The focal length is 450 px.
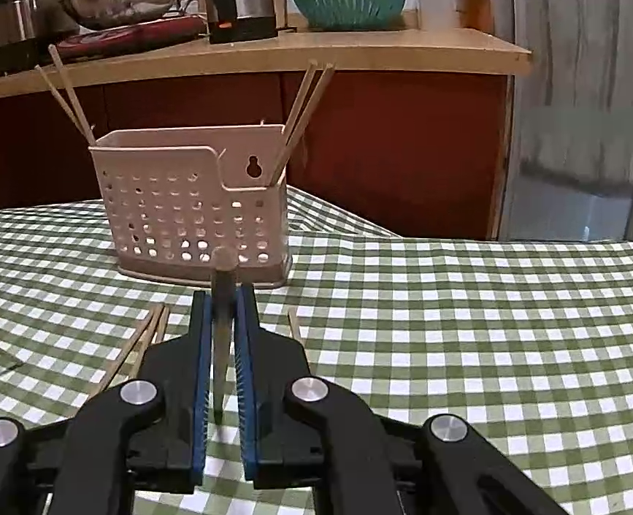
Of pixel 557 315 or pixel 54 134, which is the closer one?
pixel 557 315

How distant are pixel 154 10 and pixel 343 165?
610 millimetres

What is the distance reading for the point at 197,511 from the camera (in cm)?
23.5

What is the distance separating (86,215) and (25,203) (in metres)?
0.529

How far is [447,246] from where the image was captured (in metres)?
0.491

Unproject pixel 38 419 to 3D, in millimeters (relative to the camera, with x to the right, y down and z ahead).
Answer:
(-201, 133, 278)

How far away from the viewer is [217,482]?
0.255 metres

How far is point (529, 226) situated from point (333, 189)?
3.828 feet

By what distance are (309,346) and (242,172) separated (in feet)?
0.606

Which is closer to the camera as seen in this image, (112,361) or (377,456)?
(377,456)

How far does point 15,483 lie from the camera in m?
0.050

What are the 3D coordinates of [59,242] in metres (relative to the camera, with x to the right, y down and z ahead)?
(-0.330, -0.013, 0.512)

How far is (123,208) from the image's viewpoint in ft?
1.346

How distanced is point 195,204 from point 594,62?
5.072 feet

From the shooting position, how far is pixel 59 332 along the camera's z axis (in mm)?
367

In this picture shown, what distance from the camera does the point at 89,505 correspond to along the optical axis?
48 millimetres

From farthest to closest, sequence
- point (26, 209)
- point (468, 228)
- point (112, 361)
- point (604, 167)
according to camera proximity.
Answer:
point (604, 167) > point (468, 228) > point (26, 209) > point (112, 361)

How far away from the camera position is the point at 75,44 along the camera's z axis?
32.26 inches

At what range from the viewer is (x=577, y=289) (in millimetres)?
412

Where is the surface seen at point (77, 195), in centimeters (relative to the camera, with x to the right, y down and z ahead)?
(-52.9, -13.0, 89.1)

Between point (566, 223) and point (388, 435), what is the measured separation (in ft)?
5.918

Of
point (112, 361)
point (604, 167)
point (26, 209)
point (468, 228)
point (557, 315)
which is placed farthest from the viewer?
point (604, 167)

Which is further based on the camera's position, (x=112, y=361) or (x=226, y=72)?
(x=226, y=72)
